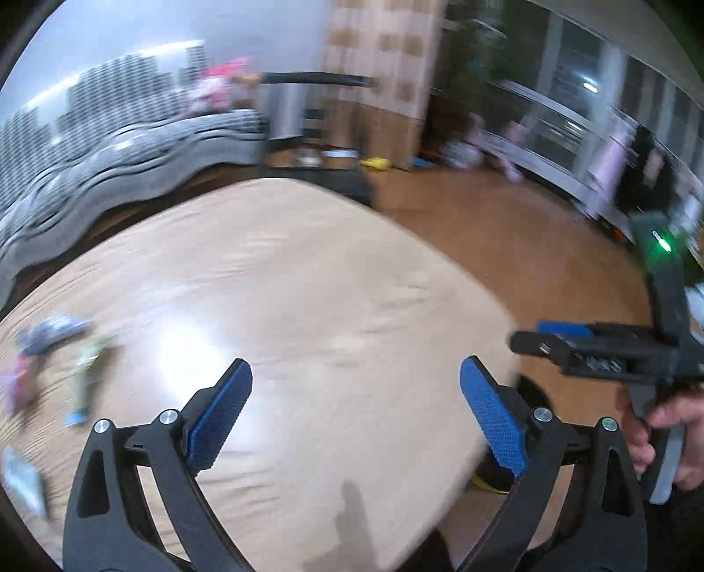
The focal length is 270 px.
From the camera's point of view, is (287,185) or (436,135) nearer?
(287,185)

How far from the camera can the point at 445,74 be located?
1577mm

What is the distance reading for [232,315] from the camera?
0.239 metres

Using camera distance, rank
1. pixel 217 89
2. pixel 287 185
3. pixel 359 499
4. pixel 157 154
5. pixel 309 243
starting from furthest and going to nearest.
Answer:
pixel 217 89 > pixel 157 154 > pixel 287 185 > pixel 309 243 > pixel 359 499

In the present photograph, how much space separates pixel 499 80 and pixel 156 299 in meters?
3.157

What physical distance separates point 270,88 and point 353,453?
1.130 meters

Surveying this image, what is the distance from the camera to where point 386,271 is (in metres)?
0.308

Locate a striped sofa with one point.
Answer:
(132,145)

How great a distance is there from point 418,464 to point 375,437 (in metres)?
0.040

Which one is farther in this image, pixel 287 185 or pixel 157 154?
pixel 157 154

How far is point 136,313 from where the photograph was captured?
22.0 centimetres

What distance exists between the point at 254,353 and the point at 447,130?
2.372 metres

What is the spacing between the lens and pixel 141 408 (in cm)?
15.6

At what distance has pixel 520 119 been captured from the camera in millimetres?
1998

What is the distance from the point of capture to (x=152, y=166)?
0.624m

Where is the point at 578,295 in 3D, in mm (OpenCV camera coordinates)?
(1141, 56, 1009)

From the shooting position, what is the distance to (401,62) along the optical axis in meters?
1.295

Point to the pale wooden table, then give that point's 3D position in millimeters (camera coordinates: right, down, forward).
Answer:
(335, 282), at (-18, -2, 286)

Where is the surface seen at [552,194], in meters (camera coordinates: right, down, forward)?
(2.102, -0.943, 2.156)
